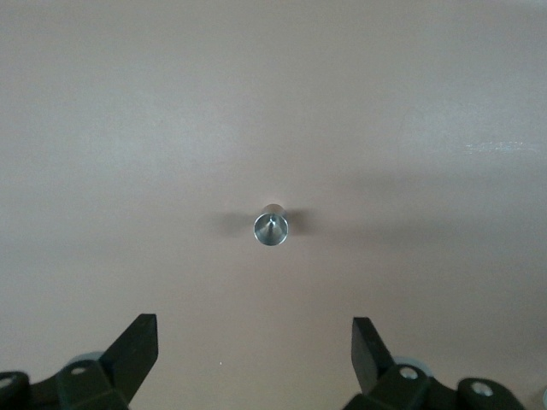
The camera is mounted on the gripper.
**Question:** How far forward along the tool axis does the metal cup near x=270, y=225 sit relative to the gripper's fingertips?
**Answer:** 31.5 cm

